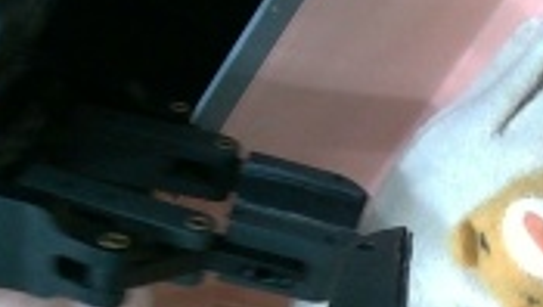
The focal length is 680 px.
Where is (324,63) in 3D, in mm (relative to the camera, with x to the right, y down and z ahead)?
(22, -35, 271)

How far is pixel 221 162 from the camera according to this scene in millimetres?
223

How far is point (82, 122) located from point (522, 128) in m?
0.134

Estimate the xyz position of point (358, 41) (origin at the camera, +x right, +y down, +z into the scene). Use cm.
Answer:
(3.5, -4.4, 27.2)

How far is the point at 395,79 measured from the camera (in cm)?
28.5

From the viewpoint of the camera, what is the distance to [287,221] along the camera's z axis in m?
0.196

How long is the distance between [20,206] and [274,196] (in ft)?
0.249

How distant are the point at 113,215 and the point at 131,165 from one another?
44mm

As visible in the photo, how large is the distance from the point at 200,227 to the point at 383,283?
11.1cm

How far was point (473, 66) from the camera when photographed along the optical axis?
28.7cm

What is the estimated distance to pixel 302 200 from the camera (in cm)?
22.1

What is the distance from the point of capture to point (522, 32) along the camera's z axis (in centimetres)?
24.7

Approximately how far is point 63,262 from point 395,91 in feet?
0.522

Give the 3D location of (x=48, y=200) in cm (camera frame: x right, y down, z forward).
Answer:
(-5.3, 1.2, 18.0)

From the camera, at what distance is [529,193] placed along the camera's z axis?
0.599 feet

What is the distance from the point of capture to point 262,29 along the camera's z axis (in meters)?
0.258

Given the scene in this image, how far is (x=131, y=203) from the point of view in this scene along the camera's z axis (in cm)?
18.8
